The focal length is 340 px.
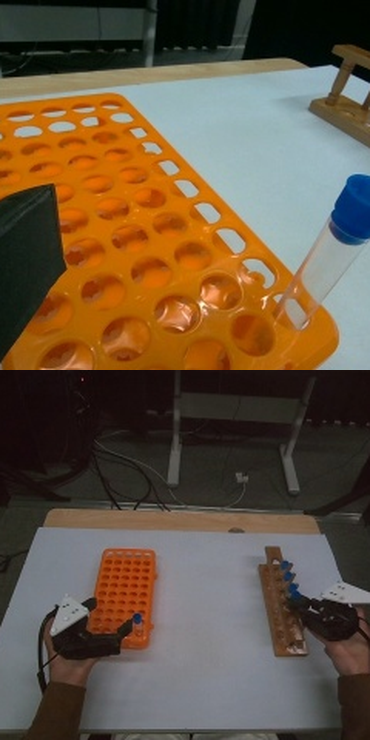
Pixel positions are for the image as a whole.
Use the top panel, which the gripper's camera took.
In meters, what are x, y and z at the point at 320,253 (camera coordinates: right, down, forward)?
(0.048, 0.024, 0.117)

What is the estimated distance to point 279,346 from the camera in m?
0.13

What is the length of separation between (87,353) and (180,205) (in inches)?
3.53

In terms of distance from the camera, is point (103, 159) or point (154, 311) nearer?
point (154, 311)

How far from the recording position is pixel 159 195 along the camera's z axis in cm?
19.5

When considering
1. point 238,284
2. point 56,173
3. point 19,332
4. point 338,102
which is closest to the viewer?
point 19,332

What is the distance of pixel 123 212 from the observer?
18.1cm

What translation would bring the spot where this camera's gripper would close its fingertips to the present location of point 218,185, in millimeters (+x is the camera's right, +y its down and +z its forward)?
(16, -7, 175)

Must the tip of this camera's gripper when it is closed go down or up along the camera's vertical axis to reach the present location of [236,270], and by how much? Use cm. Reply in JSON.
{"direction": "down", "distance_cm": 3.3}

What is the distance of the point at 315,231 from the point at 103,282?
7.00 inches

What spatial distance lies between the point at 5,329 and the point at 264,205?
0.23 meters

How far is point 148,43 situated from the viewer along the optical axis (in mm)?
1776

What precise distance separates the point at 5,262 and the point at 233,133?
319 mm

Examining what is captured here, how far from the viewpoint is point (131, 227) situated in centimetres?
17.2

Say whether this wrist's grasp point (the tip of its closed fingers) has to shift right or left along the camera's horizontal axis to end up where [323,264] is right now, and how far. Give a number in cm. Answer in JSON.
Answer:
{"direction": "right", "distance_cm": 3.7}

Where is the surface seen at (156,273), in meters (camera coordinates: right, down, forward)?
(-0.013, 0.041, 0.155)

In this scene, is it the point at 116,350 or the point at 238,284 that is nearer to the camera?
the point at 116,350

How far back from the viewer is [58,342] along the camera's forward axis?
122 mm

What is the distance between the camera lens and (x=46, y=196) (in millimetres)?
76

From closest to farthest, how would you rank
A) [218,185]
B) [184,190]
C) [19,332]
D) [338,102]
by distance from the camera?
[19,332] < [184,190] < [218,185] < [338,102]

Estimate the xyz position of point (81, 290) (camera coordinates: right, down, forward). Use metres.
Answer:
(-0.043, 0.044, 0.140)

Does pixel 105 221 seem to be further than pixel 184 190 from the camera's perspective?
No

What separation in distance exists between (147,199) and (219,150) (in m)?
0.15

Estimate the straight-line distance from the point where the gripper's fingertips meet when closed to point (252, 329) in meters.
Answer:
0.06

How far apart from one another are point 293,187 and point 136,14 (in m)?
1.69

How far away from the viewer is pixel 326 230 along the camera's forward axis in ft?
0.37

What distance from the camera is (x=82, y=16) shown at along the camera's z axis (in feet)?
5.22
